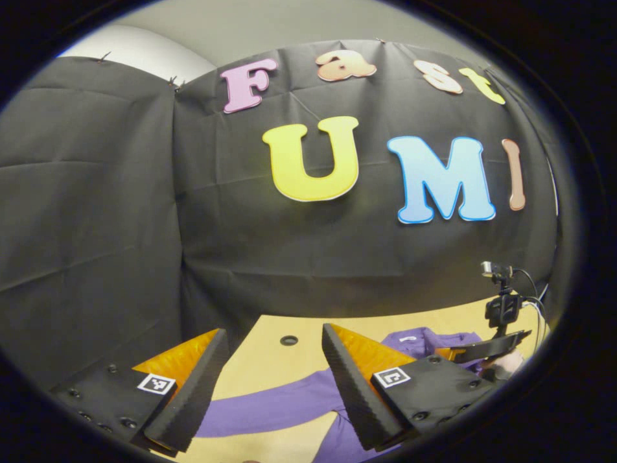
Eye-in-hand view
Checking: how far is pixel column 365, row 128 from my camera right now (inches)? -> The depth is 27.0 inches.
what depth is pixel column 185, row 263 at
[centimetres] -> Close to 91.3 centimetres.
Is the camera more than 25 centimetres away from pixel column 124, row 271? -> Yes
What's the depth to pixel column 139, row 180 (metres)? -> That's 0.701 metres.
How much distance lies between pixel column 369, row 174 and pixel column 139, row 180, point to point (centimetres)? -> Best guess: 99.5 centimetres.
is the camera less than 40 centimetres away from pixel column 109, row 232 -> No
